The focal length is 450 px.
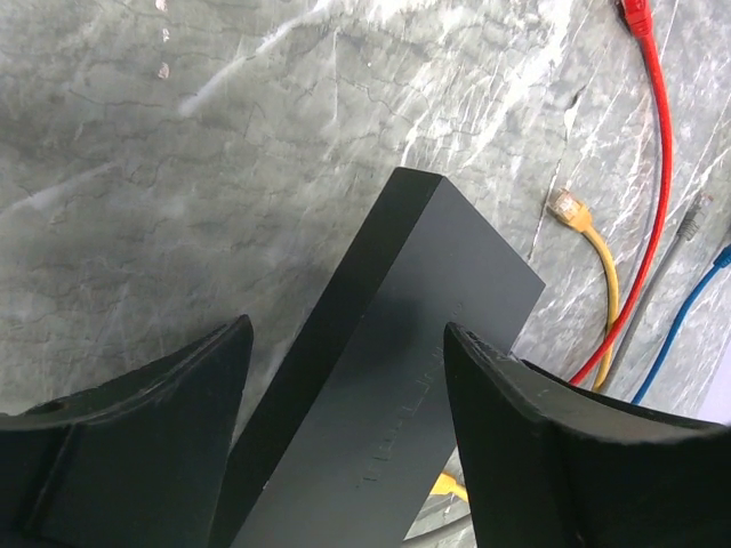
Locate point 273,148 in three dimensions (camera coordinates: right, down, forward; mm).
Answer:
(-29, -40, 141)

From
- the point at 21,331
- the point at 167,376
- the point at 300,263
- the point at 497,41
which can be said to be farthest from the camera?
the point at 497,41

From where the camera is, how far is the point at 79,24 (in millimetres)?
103

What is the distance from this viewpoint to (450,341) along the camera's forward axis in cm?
13.5

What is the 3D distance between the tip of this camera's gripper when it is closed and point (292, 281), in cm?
2.8

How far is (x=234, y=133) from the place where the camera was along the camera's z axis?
0.132m

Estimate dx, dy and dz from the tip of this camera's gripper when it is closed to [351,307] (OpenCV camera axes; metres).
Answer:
(0.001, -0.007, 0.007)

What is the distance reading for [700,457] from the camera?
0.040m

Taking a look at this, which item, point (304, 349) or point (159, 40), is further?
point (304, 349)

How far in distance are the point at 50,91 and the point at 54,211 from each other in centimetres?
2.9

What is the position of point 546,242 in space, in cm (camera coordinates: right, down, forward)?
(10.5, -2.0, 25.6)

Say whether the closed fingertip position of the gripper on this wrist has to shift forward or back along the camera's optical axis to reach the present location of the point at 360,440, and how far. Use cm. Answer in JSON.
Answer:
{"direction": "forward", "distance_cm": 2.2}

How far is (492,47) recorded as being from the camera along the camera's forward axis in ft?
0.605

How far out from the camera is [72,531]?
6.4 centimetres

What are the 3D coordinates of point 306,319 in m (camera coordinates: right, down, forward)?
(-0.022, 0.016, 0.169)

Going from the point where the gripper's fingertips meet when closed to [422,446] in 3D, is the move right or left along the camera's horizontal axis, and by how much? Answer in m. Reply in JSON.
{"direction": "right", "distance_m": 0.032}

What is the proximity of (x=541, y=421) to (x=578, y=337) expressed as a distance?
11.16 inches

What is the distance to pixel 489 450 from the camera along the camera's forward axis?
93mm

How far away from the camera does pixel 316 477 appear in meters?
0.163

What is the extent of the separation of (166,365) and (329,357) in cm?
6.3

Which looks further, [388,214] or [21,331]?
[388,214]

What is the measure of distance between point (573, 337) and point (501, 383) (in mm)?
257

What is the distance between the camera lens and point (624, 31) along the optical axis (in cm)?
23.8

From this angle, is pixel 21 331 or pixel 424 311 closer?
pixel 21 331

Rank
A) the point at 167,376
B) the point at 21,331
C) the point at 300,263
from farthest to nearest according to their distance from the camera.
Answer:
the point at 300,263
the point at 21,331
the point at 167,376

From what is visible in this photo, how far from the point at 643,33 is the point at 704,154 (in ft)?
0.578

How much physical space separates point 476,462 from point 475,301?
0.093m
